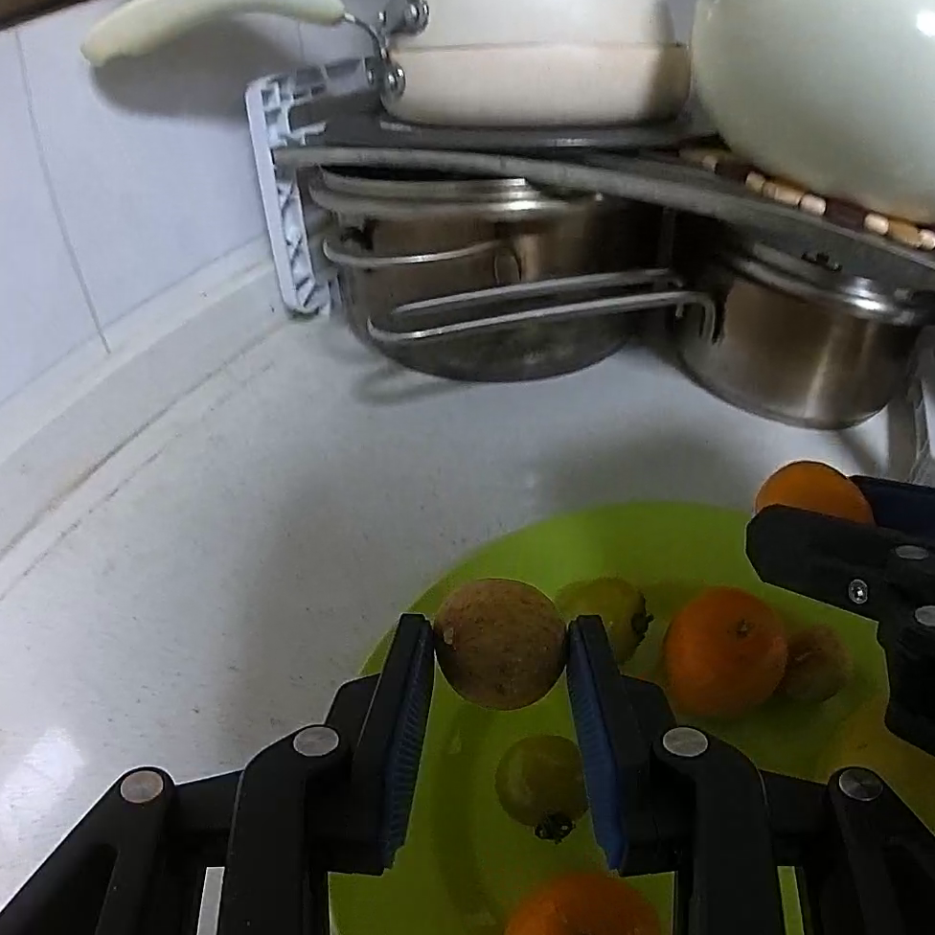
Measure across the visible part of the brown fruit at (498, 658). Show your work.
Physical span ≈ 2.6 cm
Endpoints: (498, 579), (498, 709)
Apparent span = 709 - 579 = 130 px
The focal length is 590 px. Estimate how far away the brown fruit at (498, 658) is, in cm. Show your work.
Depth = focal length × physical span / apparent span = 590 × 2.6 / 130 = 11.8 cm
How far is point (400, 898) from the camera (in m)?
0.13
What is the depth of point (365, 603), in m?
0.22
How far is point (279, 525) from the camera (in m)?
0.25
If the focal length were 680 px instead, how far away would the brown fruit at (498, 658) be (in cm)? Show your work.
Depth = focal length × physical span / apparent span = 680 × 2.6 / 130 = 13.6 cm
